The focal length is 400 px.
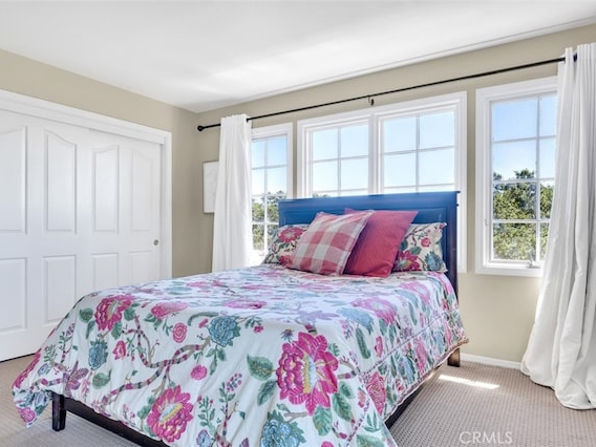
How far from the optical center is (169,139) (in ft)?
13.8

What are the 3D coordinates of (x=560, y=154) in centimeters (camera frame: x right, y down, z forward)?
(167, -44, 258)

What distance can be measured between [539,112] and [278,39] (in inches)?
75.5

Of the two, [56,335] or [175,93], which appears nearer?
[56,335]

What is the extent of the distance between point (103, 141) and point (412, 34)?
279cm

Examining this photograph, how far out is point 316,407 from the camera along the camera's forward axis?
1147mm

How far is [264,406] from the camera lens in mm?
1184

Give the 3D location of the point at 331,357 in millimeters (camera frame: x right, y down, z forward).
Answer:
(102, 416, 1235)

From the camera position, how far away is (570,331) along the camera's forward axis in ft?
7.76

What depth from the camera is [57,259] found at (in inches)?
127

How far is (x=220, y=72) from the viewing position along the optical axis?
3407 millimetres

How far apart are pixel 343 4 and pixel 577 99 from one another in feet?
5.14

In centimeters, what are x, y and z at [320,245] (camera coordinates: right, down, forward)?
(15, 15, 268)

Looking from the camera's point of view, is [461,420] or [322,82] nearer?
[461,420]

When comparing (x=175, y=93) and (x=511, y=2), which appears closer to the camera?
(x=511, y=2)

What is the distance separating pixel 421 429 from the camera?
1.97 metres

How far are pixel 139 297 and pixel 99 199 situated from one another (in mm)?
2227

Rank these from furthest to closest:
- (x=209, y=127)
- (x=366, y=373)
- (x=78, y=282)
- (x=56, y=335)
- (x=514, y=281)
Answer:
(x=209, y=127) → (x=78, y=282) → (x=514, y=281) → (x=56, y=335) → (x=366, y=373)

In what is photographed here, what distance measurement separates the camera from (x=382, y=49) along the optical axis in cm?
299

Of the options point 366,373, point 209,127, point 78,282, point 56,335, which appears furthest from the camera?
point 209,127

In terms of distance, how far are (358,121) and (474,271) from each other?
5.20ft

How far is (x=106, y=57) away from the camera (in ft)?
9.98

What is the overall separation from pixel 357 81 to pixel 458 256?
1722 millimetres
